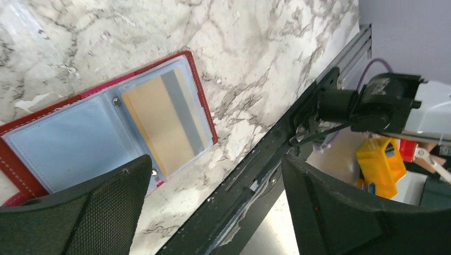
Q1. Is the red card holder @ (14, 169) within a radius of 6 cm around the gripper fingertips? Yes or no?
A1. no

